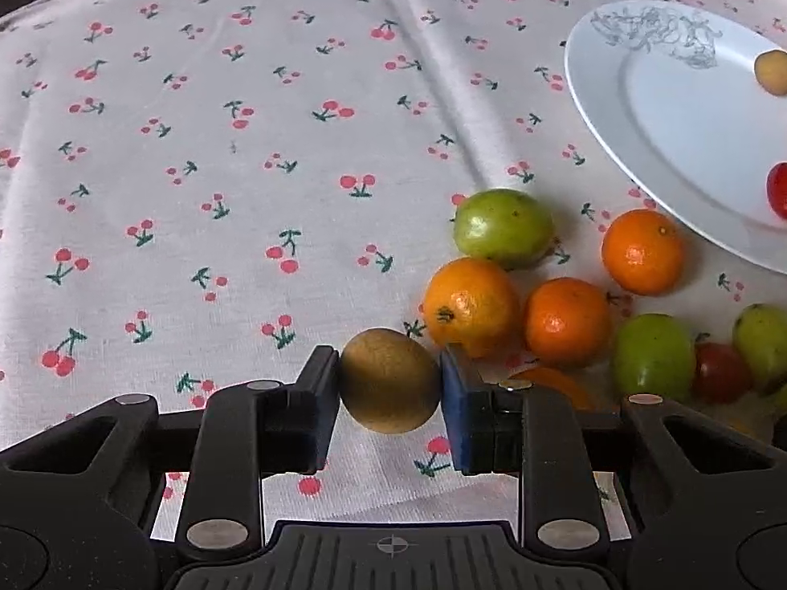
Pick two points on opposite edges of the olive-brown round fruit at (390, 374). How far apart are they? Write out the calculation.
Physical span ≈ 2.5 cm
Endpoints: (390, 330), (390, 434)
Apparent span = 434 − 330 = 104 px
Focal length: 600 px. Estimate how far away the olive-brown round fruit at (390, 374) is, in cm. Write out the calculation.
Distance = focal length × physical span ÷ apparent span = 600 × 2.5 ÷ 104 = 14.4 cm
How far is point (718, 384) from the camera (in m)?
0.177
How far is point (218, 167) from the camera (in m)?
0.235
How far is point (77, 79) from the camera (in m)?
0.262
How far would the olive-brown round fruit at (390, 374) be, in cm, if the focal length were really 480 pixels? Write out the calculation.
Distance = focal length × physical span ÷ apparent span = 480 × 2.5 ÷ 104 = 11.5 cm
